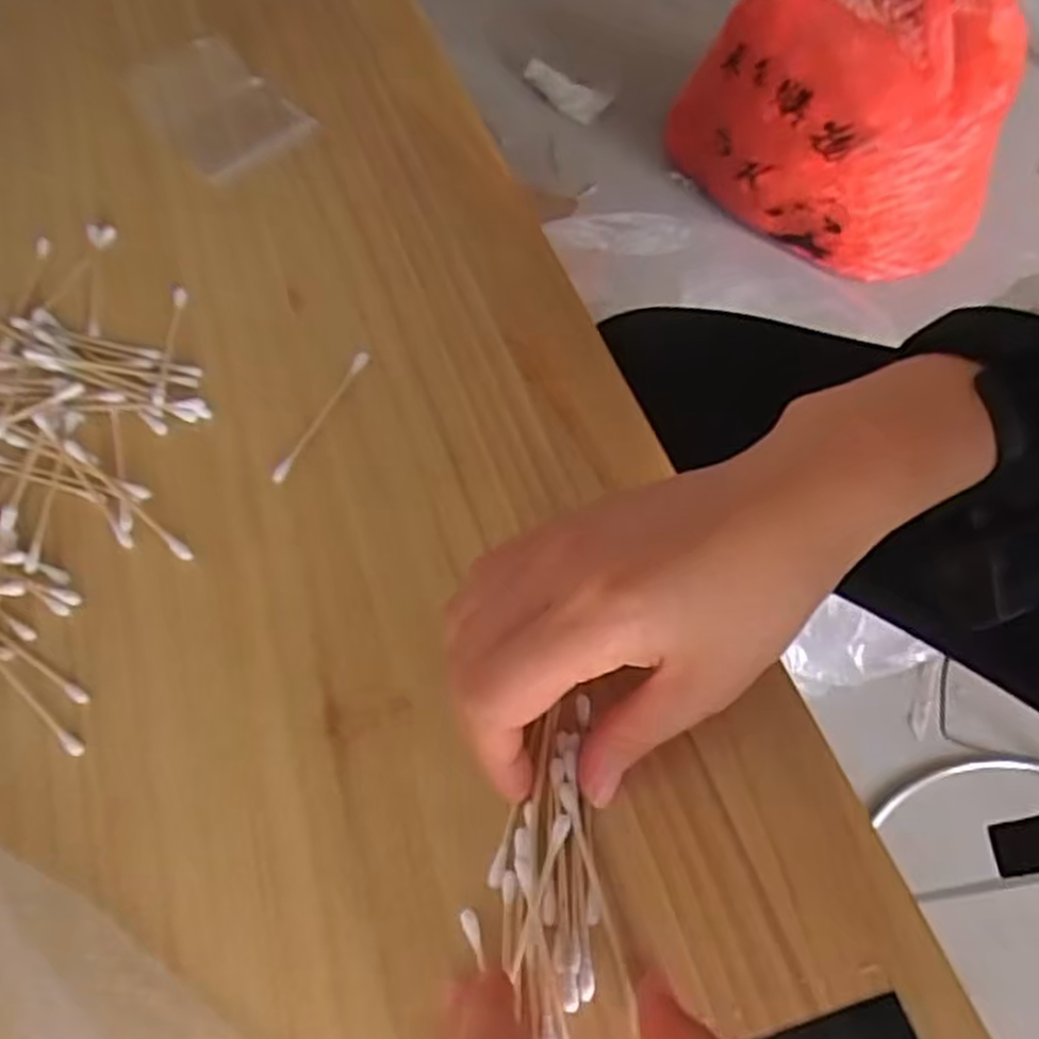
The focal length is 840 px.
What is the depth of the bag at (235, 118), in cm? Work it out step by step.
Endpoints: (156, 56), (270, 157)
Real size ~ 8.4 cm
Size in the image = sqrt((270 - 156)**2 + (157 - 56)**2) = 152 px
Depth = focal length * real size / size in the image = 840 * 8.4 / 152 = 46.4 cm
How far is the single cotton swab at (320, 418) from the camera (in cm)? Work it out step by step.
Endpoints: (366, 352), (273, 483)
Real size ~ 6.8 cm
Size in the image = sqrt((366 - 273)**2 + (483 - 352)**2) = 161 px
Depth = focal length * real size / size in the image = 840 * 6.8 / 161 = 35.5 cm
